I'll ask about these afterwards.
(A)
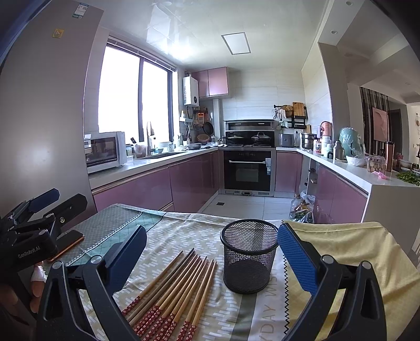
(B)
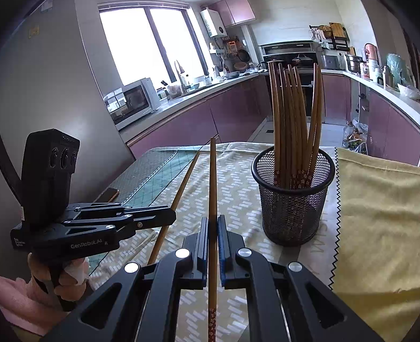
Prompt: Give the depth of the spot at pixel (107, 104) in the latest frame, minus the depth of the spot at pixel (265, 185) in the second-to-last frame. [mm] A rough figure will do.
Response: -1677 mm

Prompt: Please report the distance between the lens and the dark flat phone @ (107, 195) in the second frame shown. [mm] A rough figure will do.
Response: 413 mm

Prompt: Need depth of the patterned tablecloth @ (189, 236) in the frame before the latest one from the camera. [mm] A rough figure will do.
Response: 382 mm

